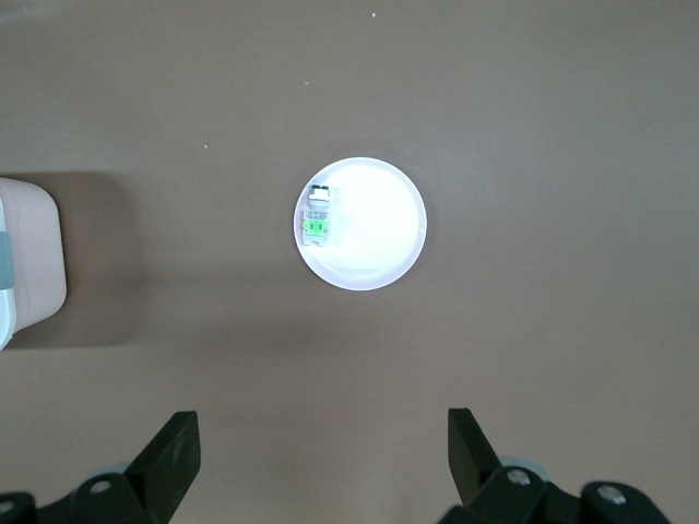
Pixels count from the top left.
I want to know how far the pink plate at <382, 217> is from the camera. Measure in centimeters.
It's 59.6 centimeters away.
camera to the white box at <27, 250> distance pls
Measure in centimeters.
51.6 centimeters from the camera.
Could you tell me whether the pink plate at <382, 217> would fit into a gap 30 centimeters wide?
yes
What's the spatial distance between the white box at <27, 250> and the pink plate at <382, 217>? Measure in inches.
Roughly 17.8 inches.
